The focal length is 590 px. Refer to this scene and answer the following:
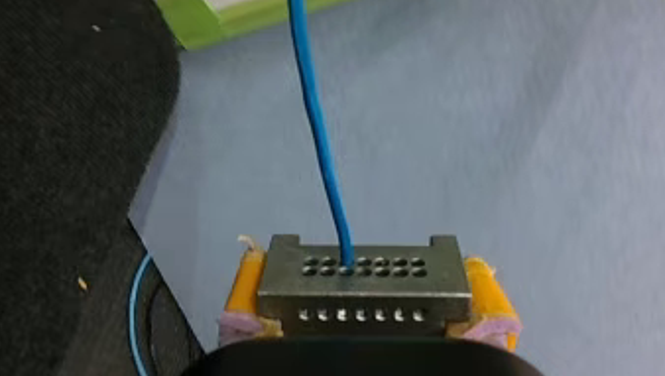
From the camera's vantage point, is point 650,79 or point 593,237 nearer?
point 650,79

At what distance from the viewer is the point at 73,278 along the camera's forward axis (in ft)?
1.341

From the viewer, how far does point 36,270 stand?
1.264 ft

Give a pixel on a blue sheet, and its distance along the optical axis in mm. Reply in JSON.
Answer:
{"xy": [547, 150], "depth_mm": 564}

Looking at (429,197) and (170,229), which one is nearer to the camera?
(429,197)

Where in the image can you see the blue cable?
[315,113]

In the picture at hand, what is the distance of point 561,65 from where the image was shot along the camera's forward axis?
0.522m

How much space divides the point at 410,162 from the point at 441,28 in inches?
5.41

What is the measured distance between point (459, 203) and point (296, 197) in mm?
174

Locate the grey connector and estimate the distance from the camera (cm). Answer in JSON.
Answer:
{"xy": [362, 280], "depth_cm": 11.4}

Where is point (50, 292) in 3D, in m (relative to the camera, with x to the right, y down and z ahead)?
(-0.181, 0.067, 0.390)

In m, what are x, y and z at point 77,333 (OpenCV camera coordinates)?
(-0.259, 0.148, 0.616)

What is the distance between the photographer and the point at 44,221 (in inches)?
15.64

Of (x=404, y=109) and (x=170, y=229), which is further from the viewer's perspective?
(x=170, y=229)

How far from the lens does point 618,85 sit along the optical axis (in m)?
0.521

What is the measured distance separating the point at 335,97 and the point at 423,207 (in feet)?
0.489

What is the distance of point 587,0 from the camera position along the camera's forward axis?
0.493 m

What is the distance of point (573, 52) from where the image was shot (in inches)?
20.27

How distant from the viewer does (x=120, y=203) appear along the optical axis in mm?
457

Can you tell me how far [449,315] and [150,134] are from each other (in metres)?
0.419
